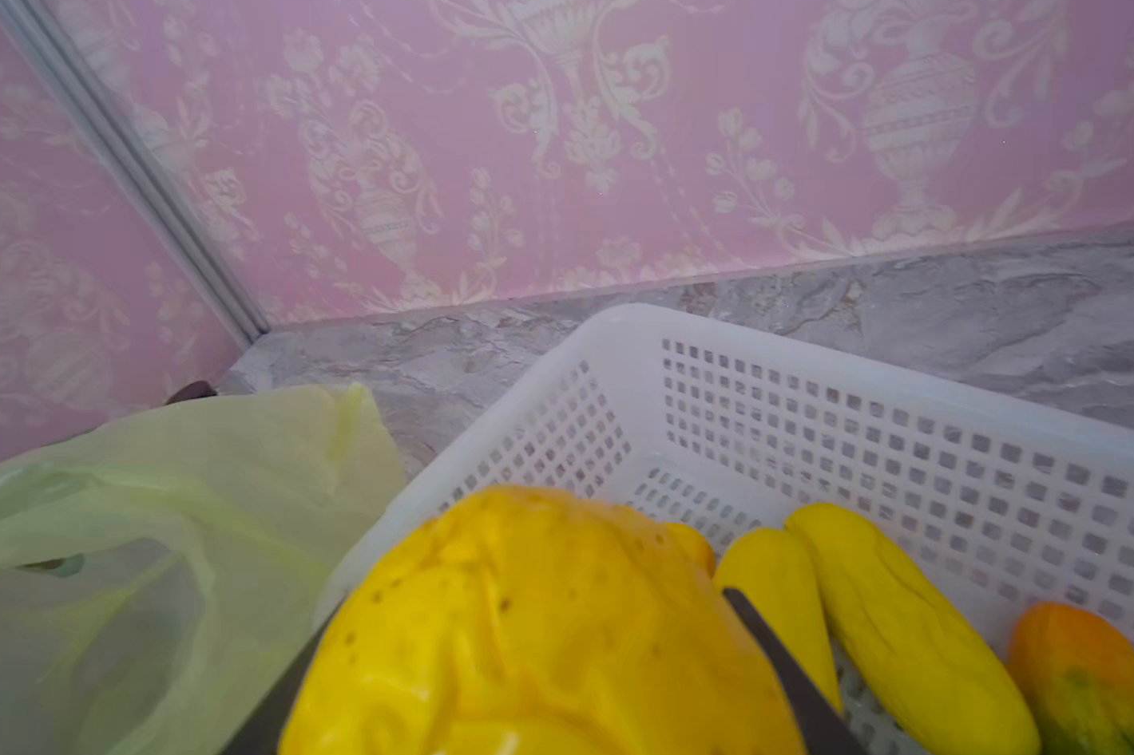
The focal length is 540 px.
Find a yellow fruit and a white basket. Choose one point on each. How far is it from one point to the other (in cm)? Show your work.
Yellow fruit: pixel (941, 683), depth ~ 20.8 cm
White basket: pixel (701, 420), depth ~ 37.0 cm
Gap in the image plane ~ 8.0 cm
Depth gap = 37.0 - 20.8 = 16.2 cm
Distance = sqrt(gap in the image plane**2 + depth gap**2) = sqrt(8.0**2 + 16.2**2) = 18.1 cm
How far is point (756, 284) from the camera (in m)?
0.520
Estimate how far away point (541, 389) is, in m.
0.362
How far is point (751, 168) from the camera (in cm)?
50.8
